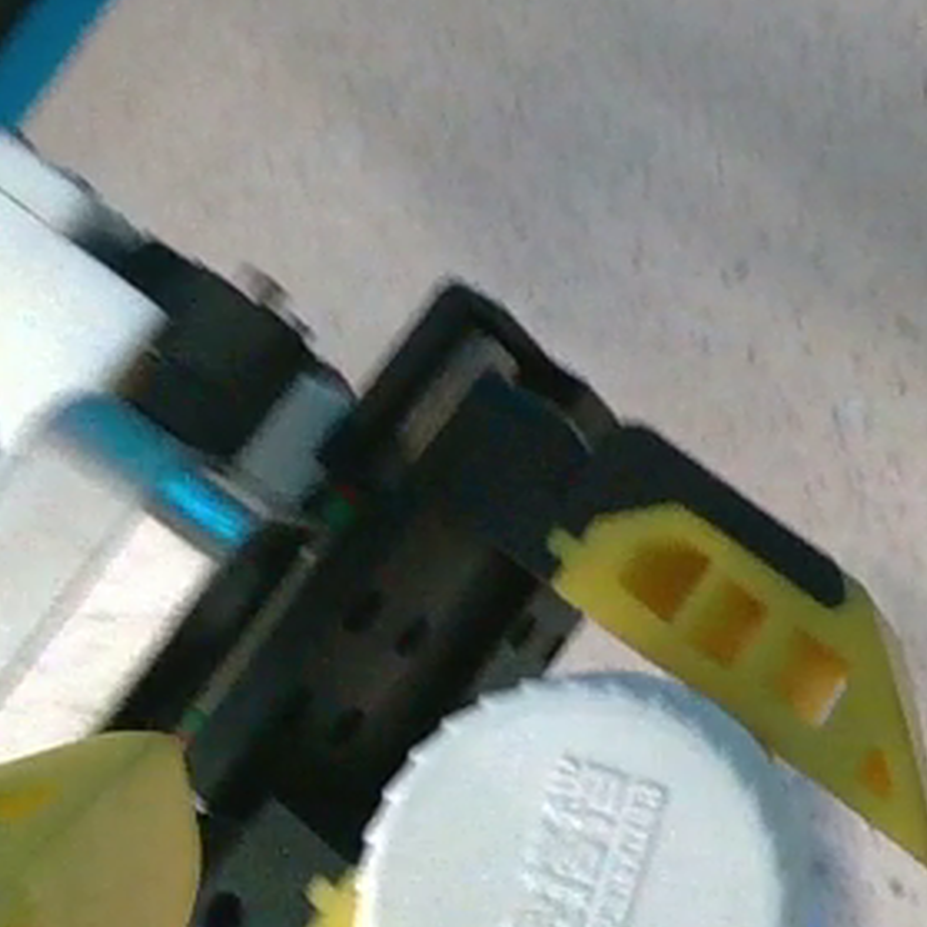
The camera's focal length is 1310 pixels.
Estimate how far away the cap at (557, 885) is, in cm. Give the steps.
True size ~ 4.1 cm
Edge pixels: (357, 885), (805, 885)
Apparent size = 805 - 357 = 448 px
Depth = focal length * true size / apparent size = 1310 * 4.1 / 448 = 12.0 cm
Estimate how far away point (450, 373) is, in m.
0.191
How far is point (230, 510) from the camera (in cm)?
12.6
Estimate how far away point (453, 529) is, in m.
0.188
